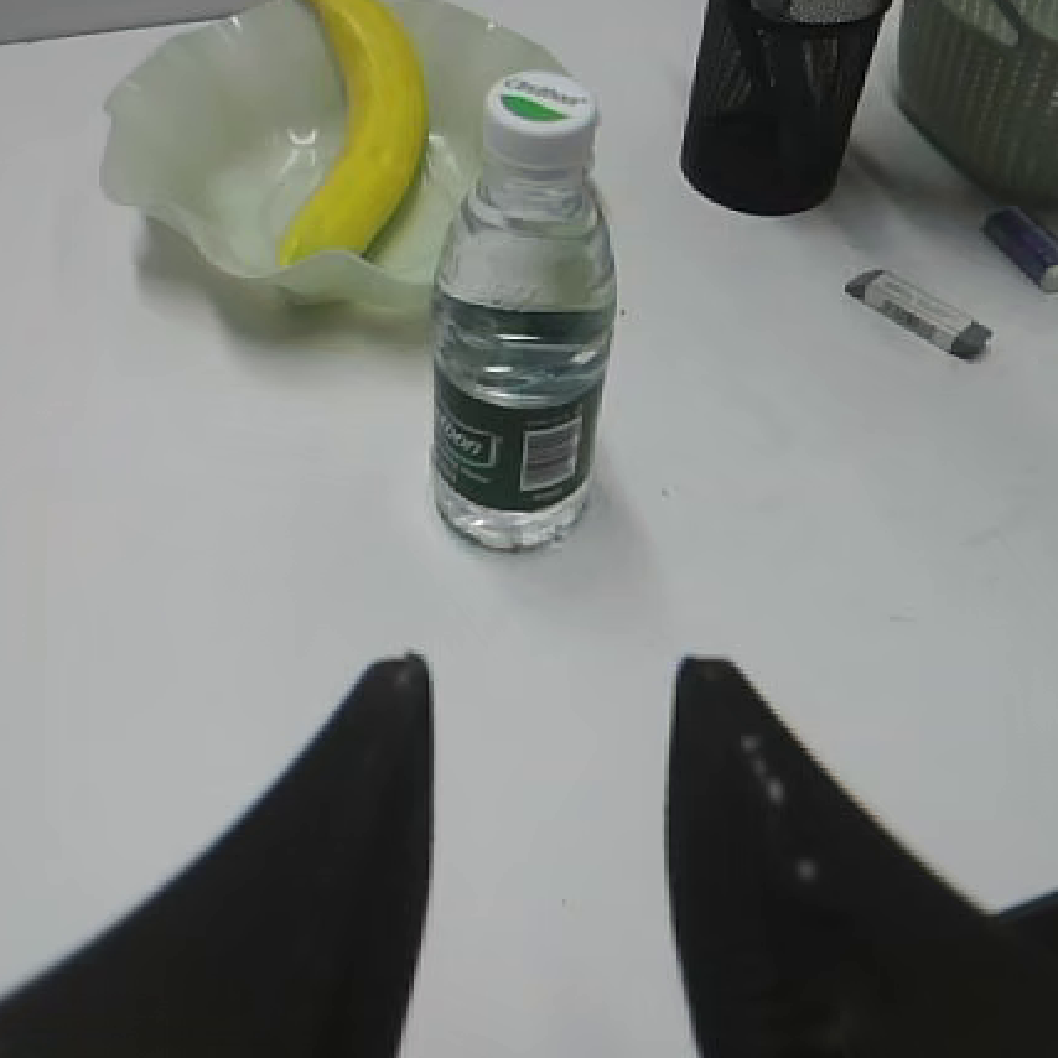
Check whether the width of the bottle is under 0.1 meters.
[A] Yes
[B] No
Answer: [A]
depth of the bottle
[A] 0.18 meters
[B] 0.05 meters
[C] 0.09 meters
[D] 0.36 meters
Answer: [D]
